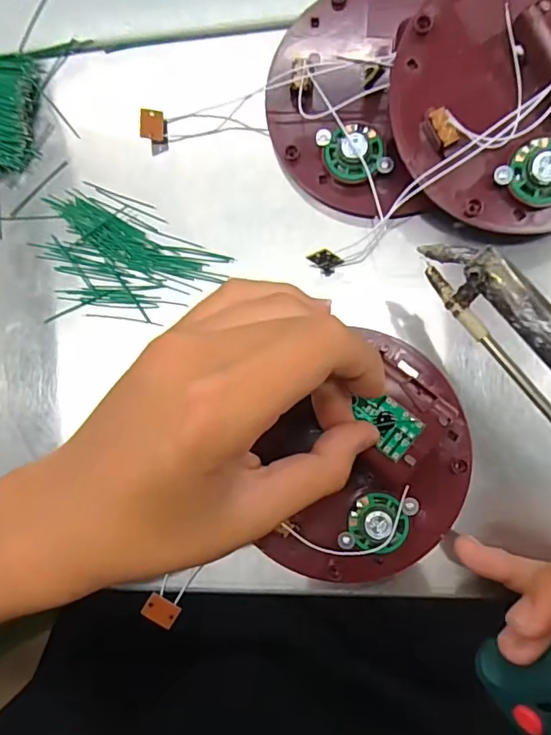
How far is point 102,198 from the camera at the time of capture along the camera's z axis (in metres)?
0.284

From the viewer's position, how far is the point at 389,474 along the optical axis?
23.1cm

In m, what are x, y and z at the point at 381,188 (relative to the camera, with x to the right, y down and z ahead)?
(0.053, -0.090, 0.256)

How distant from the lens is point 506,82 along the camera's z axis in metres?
0.231

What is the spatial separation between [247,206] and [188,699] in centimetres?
29.3

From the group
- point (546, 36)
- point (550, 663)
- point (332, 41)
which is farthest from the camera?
point (332, 41)

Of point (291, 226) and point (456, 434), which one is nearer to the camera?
point (456, 434)

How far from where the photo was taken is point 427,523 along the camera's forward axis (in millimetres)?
242

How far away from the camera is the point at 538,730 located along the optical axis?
0.660 feet

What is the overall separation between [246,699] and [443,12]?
396mm

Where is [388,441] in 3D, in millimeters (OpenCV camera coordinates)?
(52, 34, 230)

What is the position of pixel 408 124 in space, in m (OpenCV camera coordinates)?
(0.061, -0.112, 0.236)

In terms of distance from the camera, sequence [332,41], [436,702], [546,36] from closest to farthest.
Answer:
[546,36]
[332,41]
[436,702]

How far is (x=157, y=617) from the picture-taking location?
0.257 metres

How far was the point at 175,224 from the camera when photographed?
0.275 meters

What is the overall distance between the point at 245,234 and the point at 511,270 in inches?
5.97

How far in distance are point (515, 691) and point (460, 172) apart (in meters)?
0.230

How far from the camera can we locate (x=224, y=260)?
0.273m

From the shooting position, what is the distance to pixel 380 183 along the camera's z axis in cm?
25.6

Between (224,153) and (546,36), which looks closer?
(546,36)

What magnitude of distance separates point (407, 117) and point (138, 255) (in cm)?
15.2

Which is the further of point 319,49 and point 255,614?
point 255,614

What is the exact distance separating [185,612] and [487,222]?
28.4 centimetres
